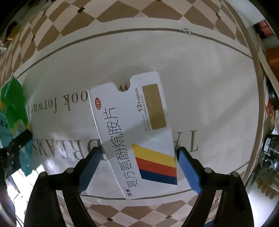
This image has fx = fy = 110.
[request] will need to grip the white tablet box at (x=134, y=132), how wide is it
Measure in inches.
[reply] ~2.9 inches.
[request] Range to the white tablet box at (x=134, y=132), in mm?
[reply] ~107 millimetres.
